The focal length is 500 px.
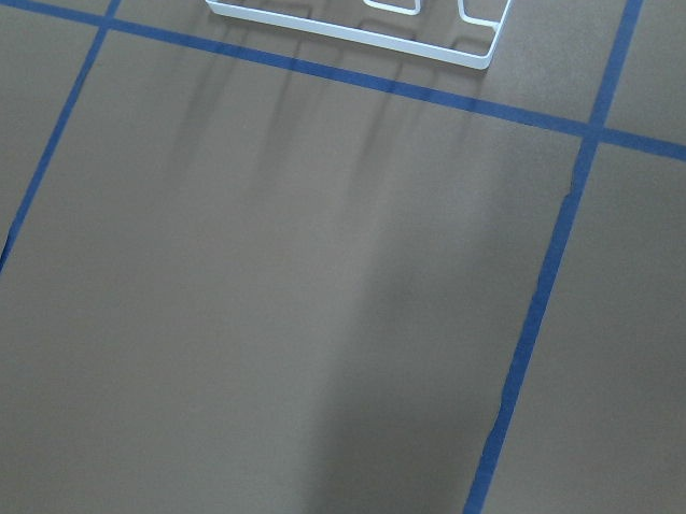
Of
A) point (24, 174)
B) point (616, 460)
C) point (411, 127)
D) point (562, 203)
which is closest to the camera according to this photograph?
point (616, 460)

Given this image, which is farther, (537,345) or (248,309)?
(248,309)

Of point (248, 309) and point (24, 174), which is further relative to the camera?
point (24, 174)

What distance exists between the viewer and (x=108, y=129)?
1.341ft

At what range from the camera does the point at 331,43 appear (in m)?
0.377

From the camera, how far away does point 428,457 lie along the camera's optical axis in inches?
12.28

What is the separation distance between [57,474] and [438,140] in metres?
0.368

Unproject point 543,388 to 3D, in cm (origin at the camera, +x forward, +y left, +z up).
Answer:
(30.4, -12.2, -8.1)

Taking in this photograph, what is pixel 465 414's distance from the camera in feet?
1.022

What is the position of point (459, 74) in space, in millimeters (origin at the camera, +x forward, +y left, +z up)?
(351, -82, 129)

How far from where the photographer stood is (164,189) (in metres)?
0.387

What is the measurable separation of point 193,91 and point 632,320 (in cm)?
35.4

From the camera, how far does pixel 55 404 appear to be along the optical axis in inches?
14.80

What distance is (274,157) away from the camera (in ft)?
1.219

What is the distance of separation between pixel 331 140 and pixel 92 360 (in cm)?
24.4

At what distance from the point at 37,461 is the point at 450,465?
0.302m

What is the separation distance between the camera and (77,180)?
0.407 meters

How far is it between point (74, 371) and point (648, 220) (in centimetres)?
41.3

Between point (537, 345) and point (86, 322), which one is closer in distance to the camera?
point (537, 345)

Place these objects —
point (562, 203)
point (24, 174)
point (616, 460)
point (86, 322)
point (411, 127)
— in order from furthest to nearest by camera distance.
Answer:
point (24, 174)
point (86, 322)
point (411, 127)
point (562, 203)
point (616, 460)

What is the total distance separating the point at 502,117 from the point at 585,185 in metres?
0.071

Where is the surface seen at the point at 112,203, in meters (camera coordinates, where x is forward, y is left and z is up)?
(0.395, 0.183, 0.042)

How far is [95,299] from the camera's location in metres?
0.384
